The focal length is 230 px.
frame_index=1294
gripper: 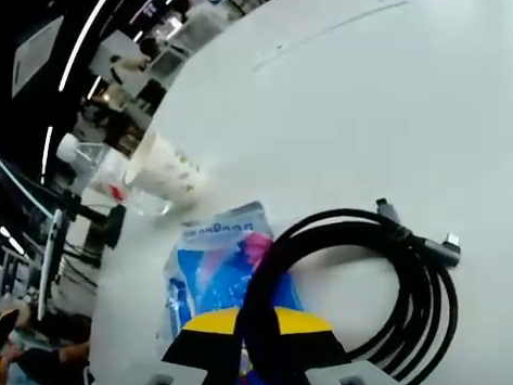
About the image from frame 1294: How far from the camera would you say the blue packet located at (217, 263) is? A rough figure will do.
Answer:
16 cm
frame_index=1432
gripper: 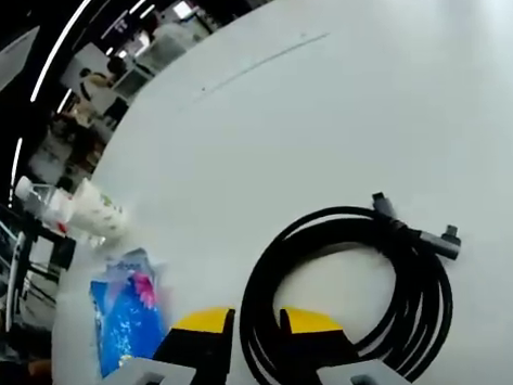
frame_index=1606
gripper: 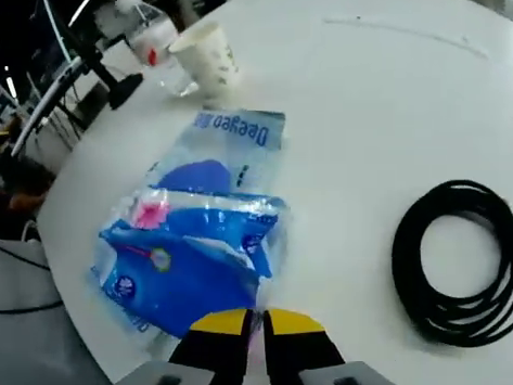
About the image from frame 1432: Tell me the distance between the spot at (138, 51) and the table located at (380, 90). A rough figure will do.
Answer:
361 cm
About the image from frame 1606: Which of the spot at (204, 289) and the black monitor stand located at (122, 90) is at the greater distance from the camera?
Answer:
The black monitor stand located at (122, 90)
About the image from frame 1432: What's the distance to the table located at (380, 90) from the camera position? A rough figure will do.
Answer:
17 cm
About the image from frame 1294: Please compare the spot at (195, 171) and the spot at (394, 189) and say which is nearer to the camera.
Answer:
The spot at (394, 189)
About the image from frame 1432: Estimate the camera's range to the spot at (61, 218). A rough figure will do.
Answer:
25 cm
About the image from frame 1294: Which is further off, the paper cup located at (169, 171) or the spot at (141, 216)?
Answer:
The spot at (141, 216)
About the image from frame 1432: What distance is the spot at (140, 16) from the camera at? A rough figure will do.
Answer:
218 cm
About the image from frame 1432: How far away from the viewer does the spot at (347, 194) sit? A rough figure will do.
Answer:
14 cm
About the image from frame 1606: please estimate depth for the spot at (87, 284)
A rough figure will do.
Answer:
19 cm
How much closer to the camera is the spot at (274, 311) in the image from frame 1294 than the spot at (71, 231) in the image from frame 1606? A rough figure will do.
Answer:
15 cm
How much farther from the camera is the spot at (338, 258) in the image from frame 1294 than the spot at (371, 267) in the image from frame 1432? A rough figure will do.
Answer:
2 cm
